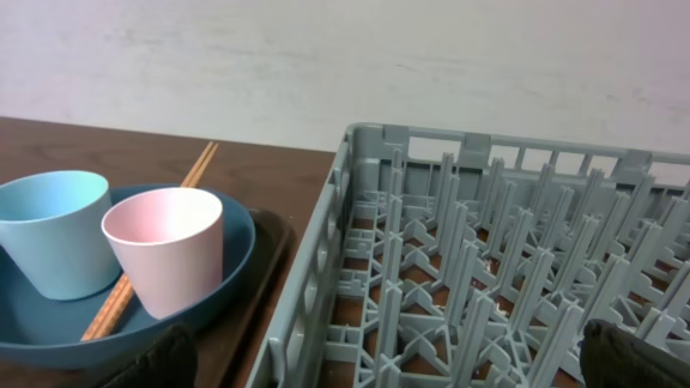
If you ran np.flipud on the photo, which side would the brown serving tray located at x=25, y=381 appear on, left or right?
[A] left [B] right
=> [A]
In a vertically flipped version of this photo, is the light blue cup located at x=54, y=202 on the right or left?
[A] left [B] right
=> [A]
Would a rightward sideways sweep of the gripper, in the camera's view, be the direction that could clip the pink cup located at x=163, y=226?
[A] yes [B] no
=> [B]
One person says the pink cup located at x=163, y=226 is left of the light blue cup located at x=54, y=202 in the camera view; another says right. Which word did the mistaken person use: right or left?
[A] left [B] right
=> [A]
